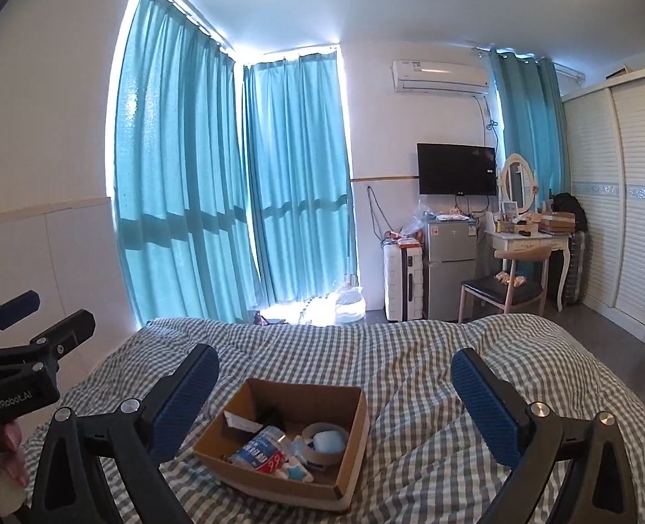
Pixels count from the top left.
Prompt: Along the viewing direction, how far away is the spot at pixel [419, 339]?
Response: about 0.66 m

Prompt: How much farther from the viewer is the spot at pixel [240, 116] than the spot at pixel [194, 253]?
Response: about 0.66 m

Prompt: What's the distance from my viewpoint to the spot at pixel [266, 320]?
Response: about 2.34 m

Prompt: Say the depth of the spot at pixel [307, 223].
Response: about 2.54 m

